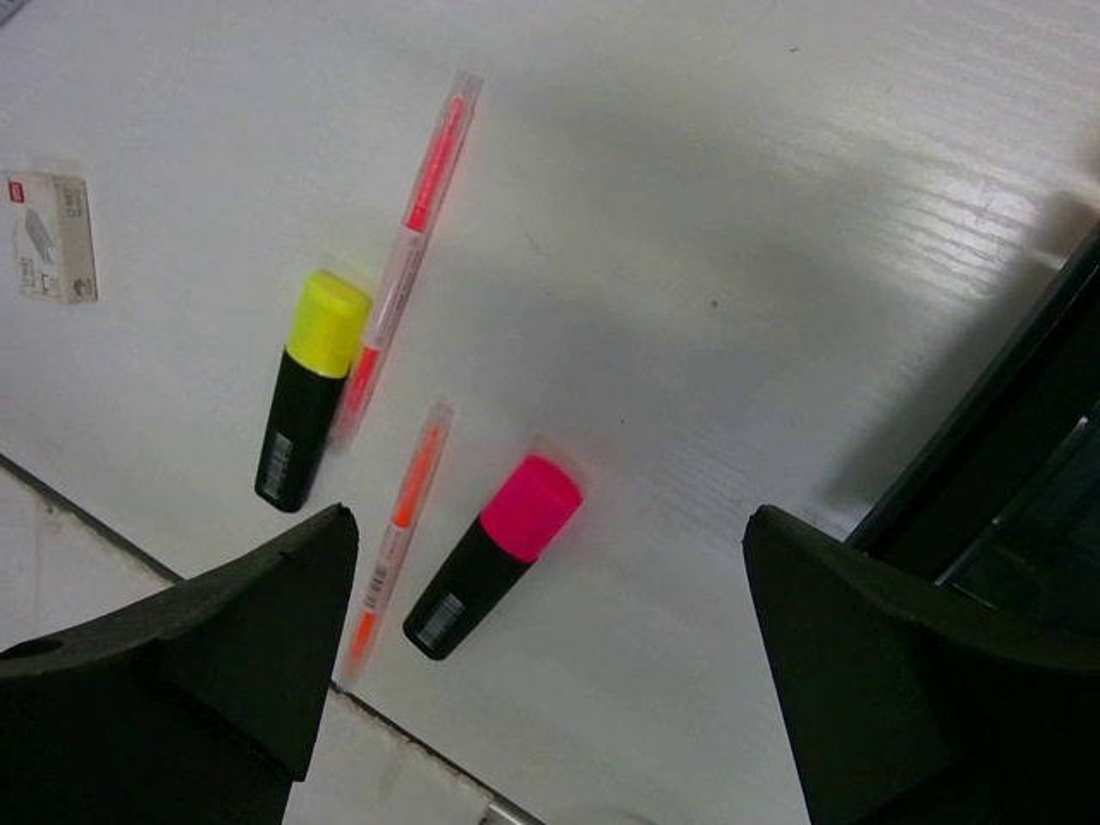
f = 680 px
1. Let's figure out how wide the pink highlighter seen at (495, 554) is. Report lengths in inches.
approximately 1.1 inches
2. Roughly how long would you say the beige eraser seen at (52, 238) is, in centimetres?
approximately 5.5 centimetres
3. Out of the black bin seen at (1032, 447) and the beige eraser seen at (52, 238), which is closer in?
the black bin
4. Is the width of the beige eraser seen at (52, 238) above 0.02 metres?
yes
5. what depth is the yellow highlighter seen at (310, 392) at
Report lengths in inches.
approximately 10.4 inches
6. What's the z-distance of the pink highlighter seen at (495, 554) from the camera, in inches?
approximately 9.8 inches
